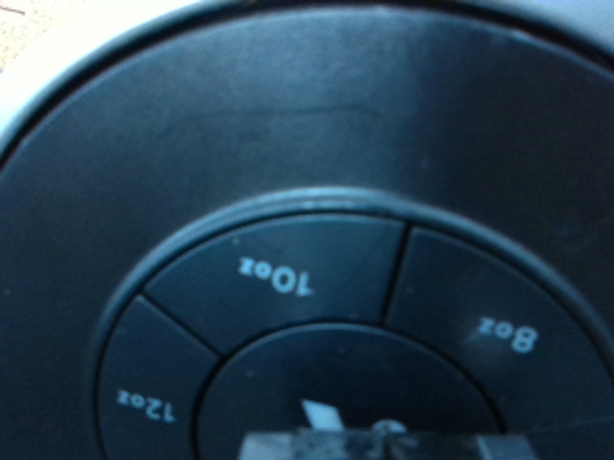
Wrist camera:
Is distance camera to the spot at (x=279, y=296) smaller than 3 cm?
No
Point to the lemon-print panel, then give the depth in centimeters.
Lemon-print panel not visible
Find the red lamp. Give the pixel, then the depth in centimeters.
Not in the image
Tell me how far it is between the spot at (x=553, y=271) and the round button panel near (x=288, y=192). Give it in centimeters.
3 cm
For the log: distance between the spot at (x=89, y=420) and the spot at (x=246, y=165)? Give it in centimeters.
4 cm
